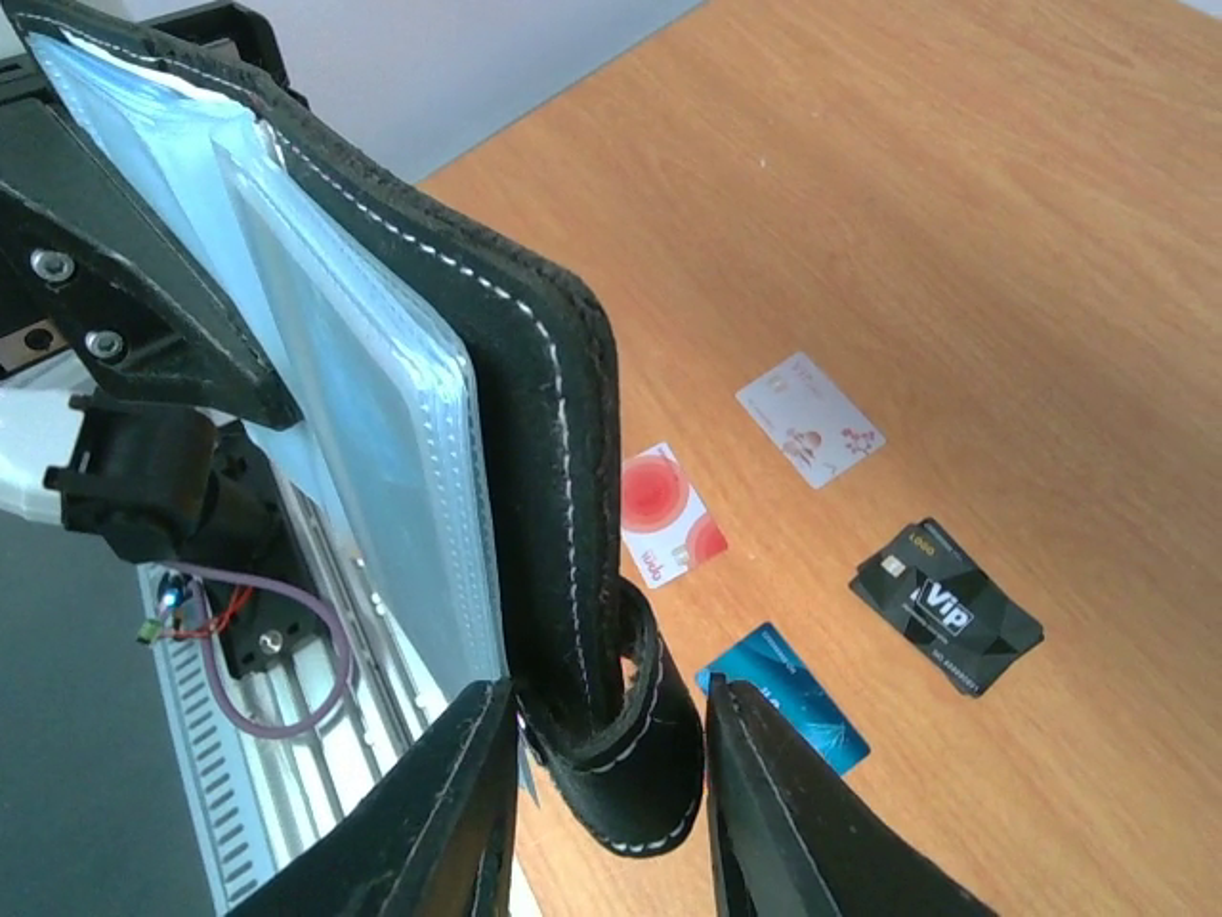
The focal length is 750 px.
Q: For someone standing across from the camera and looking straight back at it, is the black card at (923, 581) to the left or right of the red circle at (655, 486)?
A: Left
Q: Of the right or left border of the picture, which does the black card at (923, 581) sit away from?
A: Left
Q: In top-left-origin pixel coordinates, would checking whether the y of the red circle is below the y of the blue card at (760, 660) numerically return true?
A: Yes
